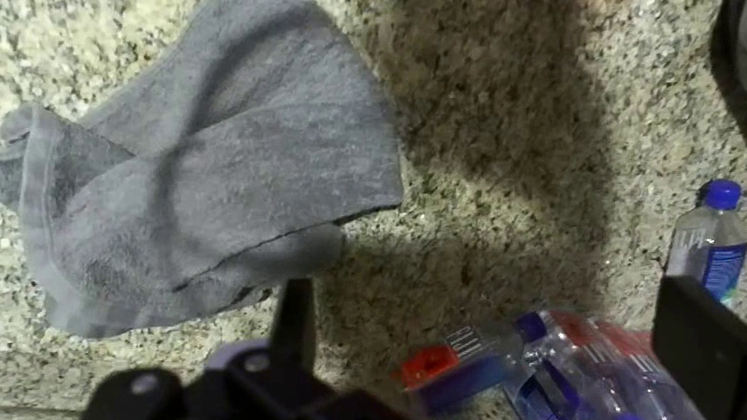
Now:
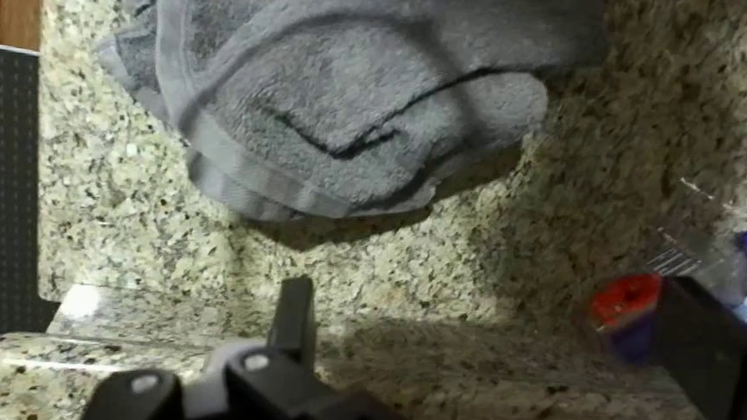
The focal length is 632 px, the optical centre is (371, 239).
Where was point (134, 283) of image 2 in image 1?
[6, 346]
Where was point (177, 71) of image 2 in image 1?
[38, 219]
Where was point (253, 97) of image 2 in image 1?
[93, 260]
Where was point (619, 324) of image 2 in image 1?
[418, 387]
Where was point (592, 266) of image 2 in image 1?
[406, 335]
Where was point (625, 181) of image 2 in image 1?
[431, 273]
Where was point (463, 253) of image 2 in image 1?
hidden
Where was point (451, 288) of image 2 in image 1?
hidden
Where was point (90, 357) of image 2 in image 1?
out of view
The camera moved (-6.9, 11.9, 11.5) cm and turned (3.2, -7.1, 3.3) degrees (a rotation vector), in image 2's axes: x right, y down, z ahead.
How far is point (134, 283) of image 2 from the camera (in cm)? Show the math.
Same point in image 1: (6, 346)
Lens distortion: small
Corrected for the turn = (6, 346) rotated by (-3.2, 7.1, -3.3) degrees = (108, 393)
Disparity in y = 393 - 283 = 110 px
Pixels from centre = 393 - 239 = 154 px
Depth = (focal length * move down - pixels from centre * move ahead) / disparity = (632 * 11.9 - 154 * 11.5) / 110 = (7520.8 - 1771) / 110 = 5749.8 / 110 = 52.3 cm
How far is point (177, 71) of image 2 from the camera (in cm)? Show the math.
Same point in image 1: (38, 219)
Lens distortion: small
Corrected for the turn = (38, 219) rotated by (-3.2, 7.1, -3.3) degrees = (133, 270)
Disparity in y = 270 - 71 = 199 px
Pixels from centre = 270 - 239 = 31 px
Depth = (focal length * move down - pixels from centre * move ahead) / disparity = (632 * 11.9 - 31 * 11.5) / 199 = (7520.8 - 356.5) / 199 = 7164.3 / 199 = 36.0 cm
